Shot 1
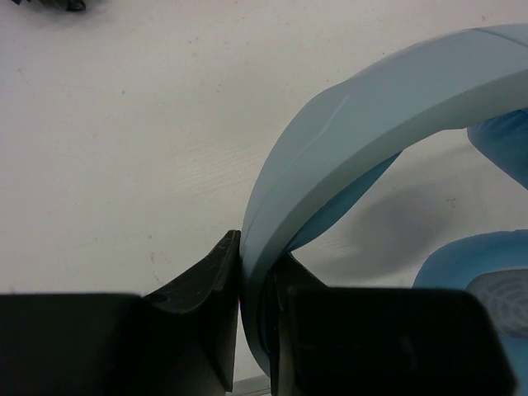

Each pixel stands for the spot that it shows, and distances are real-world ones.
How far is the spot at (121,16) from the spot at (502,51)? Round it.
0.37 m
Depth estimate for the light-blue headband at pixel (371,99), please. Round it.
0.08 m
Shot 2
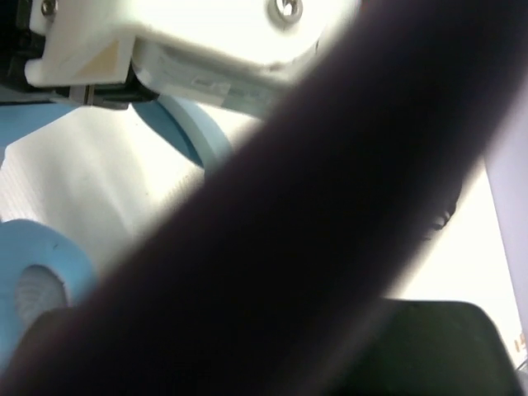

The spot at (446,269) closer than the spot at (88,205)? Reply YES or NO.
NO
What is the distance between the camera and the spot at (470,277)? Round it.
0.58 m
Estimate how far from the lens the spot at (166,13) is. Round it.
0.05 m
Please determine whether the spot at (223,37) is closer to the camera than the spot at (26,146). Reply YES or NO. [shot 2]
YES
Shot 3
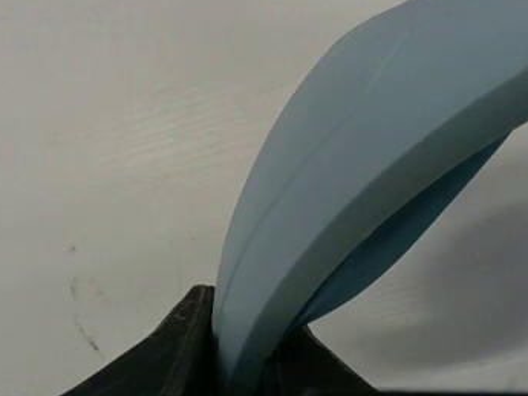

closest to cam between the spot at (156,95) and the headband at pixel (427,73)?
The headband at pixel (427,73)
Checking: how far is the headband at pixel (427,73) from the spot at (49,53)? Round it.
0.29 m
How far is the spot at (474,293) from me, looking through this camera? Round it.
0.30 m
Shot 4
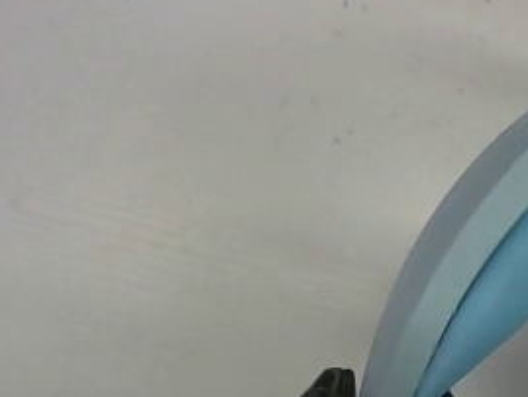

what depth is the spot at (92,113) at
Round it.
0.32 m
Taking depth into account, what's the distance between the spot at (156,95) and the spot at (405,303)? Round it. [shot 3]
0.17 m
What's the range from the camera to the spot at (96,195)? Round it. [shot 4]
0.31 m
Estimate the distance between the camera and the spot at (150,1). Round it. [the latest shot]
0.33 m
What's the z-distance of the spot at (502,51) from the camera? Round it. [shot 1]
0.07 m
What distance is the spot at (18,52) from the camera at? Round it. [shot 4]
0.32 m
